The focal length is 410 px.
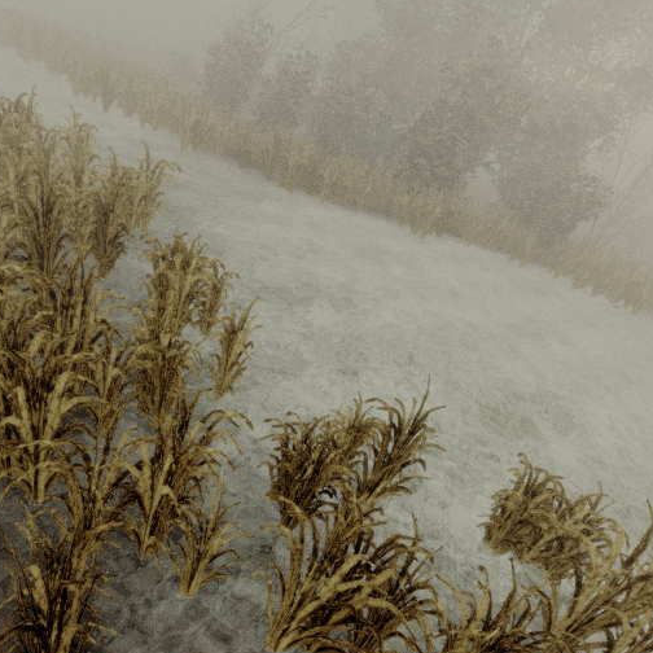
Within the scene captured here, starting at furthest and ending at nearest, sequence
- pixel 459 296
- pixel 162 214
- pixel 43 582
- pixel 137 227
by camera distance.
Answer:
pixel 459 296
pixel 162 214
pixel 137 227
pixel 43 582

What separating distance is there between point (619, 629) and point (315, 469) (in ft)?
13.0

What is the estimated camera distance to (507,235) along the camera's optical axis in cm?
1950

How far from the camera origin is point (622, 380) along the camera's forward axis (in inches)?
443

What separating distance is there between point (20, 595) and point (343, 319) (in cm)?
730

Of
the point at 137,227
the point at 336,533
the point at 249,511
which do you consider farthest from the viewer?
the point at 137,227

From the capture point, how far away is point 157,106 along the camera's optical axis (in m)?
17.9

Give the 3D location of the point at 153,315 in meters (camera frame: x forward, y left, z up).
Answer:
(5.21, 2.15, 0.14)

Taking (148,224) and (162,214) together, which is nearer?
(148,224)

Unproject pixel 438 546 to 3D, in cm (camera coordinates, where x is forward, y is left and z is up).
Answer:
(494, -134, -260)

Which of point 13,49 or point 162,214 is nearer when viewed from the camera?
point 162,214

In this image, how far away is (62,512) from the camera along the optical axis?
12.8ft

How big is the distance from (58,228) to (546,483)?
6.80 m

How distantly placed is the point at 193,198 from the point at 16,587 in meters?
11.7

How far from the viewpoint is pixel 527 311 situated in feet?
45.1

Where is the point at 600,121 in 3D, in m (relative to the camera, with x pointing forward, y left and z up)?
(19.55, -13.22, 9.91)

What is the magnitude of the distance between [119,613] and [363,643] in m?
1.99

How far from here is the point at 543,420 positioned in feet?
26.8

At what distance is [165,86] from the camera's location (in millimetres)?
21293

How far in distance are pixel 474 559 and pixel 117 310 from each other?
6217 millimetres

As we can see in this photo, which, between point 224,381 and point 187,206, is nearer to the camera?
point 224,381

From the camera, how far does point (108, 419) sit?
4.44 meters

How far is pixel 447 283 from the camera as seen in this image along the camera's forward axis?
13.6 m
